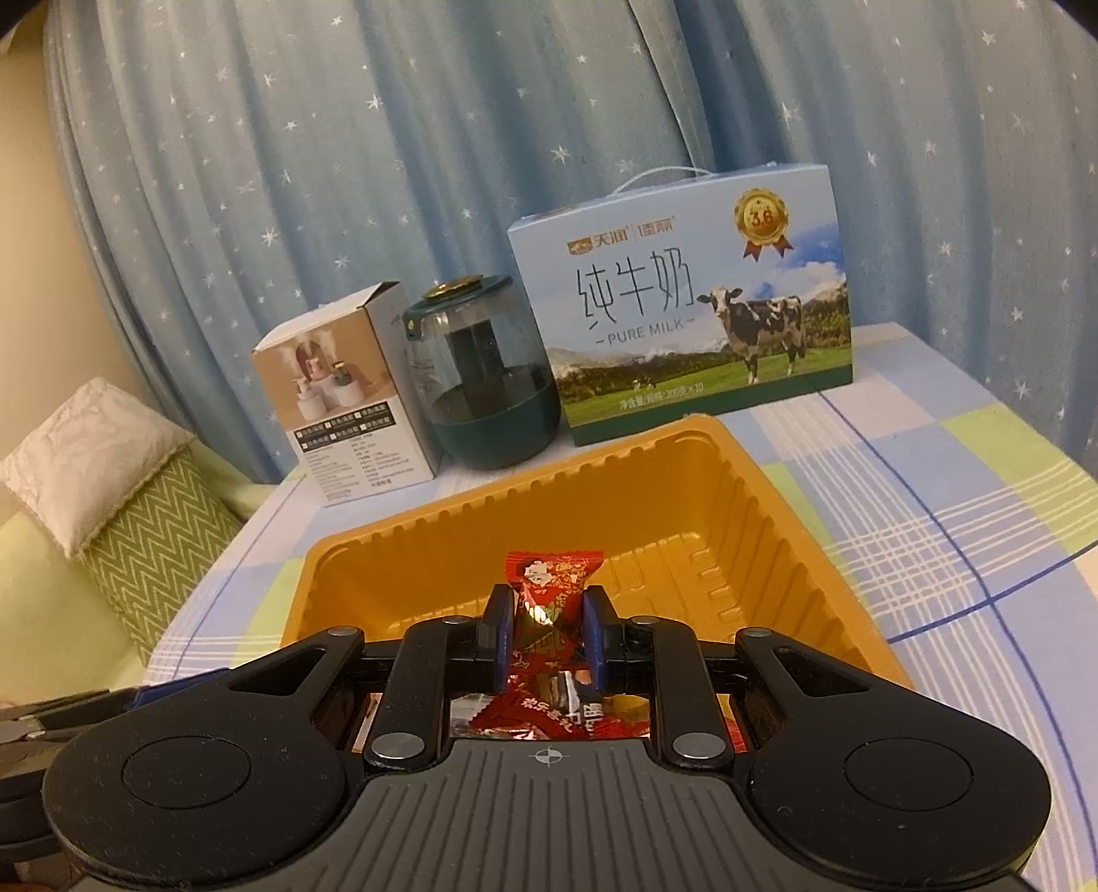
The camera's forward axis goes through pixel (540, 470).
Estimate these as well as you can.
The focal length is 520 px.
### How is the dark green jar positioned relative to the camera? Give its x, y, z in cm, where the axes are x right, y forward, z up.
(-5.1, 42.9, 7.3)

